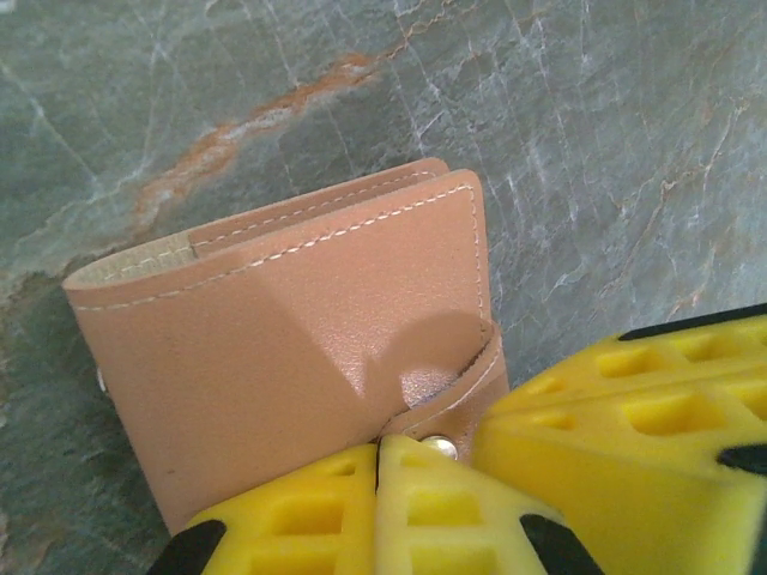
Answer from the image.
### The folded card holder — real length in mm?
72 mm

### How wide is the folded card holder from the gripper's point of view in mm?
45 mm

